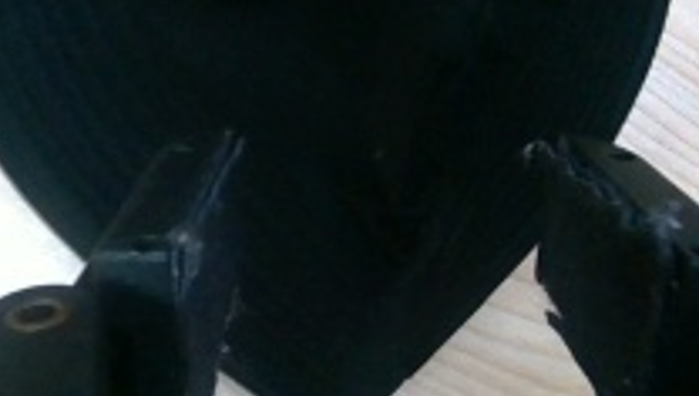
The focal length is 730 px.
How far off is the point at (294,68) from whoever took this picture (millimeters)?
221

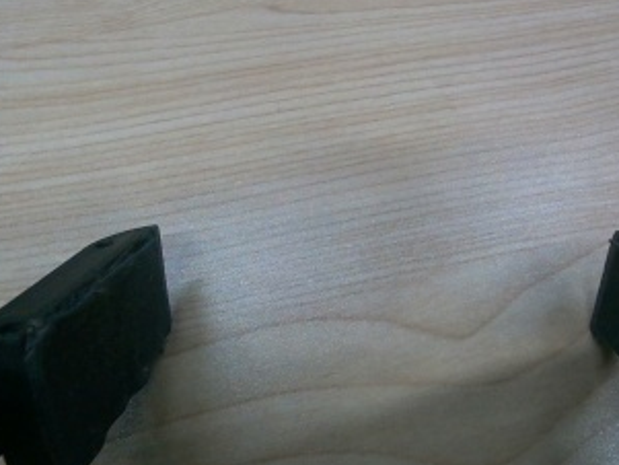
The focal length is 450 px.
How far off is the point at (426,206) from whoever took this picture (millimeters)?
119

